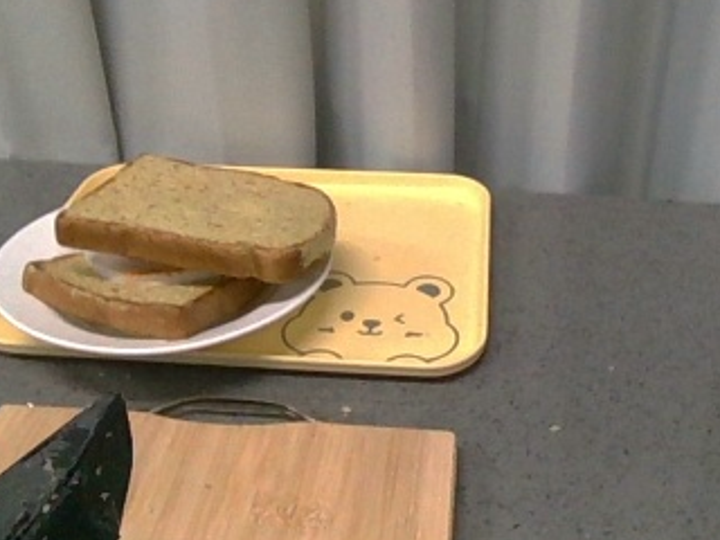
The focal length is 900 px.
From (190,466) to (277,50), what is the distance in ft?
1.13

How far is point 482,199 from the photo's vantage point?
664 millimetres

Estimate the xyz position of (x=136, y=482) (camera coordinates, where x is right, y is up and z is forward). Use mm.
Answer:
(-106, -101, 440)

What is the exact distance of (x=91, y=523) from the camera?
9.1 cm

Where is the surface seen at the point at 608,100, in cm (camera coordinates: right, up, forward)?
(19.2, 13.1, 67.6)

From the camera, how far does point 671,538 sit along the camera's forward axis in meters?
0.42

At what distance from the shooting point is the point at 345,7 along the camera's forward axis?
0.66 m

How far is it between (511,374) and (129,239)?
0.763 ft

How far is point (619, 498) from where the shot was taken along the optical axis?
0.44 m

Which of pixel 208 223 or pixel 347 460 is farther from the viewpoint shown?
pixel 208 223

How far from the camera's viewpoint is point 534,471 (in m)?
0.45

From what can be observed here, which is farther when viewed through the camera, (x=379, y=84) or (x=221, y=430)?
(x=379, y=84)

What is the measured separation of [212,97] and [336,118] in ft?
0.33

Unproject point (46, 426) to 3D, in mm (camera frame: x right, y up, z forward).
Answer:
(-161, -80, 474)

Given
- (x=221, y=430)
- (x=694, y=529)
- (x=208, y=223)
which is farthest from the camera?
(x=208, y=223)

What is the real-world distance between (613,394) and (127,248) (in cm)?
28.8

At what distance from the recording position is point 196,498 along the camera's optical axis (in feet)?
1.40

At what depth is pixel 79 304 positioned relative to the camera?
520 millimetres

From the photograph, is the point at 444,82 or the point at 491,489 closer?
the point at 491,489

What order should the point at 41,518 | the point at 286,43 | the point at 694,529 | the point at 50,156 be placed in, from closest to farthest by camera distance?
1. the point at 41,518
2. the point at 694,529
3. the point at 286,43
4. the point at 50,156

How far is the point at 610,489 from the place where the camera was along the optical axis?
442mm

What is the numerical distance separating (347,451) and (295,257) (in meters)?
0.12

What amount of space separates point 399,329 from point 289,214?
0.10m
